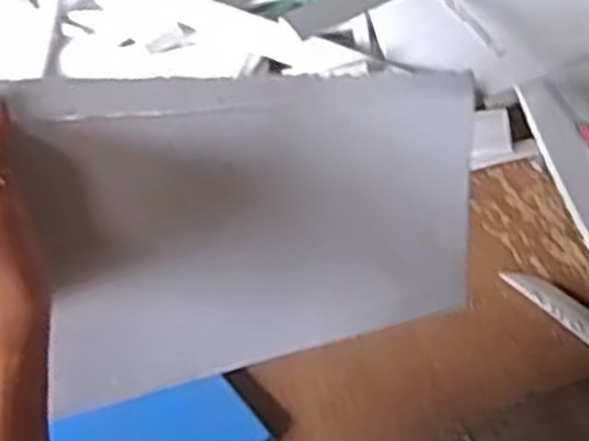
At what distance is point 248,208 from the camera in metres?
0.511

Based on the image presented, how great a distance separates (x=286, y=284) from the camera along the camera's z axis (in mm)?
531

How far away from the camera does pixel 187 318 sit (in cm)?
50.7

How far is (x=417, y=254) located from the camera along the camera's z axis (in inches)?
21.72

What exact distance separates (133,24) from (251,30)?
3.75 inches

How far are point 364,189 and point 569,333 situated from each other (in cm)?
21.8

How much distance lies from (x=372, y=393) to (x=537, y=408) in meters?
0.158

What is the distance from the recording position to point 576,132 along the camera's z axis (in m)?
0.652

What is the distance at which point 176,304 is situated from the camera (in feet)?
1.651

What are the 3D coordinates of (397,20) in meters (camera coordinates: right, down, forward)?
(0.081, -0.153, 0.709)

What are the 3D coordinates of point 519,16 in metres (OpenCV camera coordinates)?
(0.174, -0.157, 0.698)

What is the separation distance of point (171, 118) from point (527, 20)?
34.3 cm

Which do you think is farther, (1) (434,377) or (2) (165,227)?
(1) (434,377)

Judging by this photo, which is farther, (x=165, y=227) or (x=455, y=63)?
(x=455, y=63)

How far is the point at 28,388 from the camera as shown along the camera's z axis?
388mm

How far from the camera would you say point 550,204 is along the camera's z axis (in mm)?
687

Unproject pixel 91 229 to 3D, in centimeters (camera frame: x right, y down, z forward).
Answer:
(-9.6, 0.5, 46.9)

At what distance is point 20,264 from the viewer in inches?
15.83

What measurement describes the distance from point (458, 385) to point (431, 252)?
0.466 feet

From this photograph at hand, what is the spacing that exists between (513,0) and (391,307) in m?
0.284
